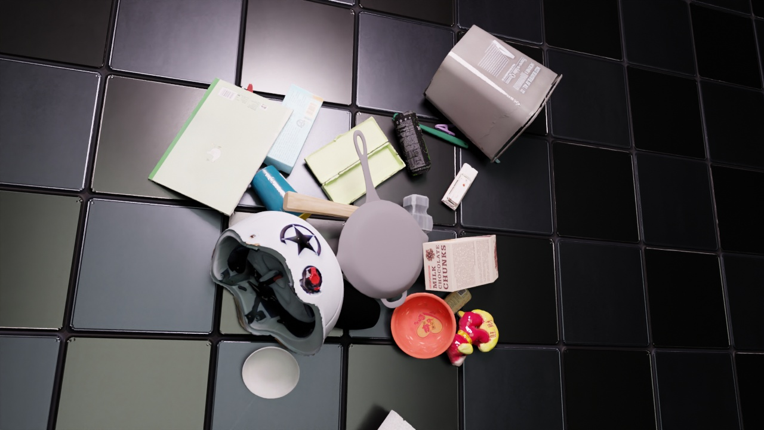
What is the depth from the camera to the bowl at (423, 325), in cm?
111.0
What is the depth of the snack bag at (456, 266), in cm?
115.0
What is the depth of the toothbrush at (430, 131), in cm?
124.6
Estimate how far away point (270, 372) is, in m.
1.002
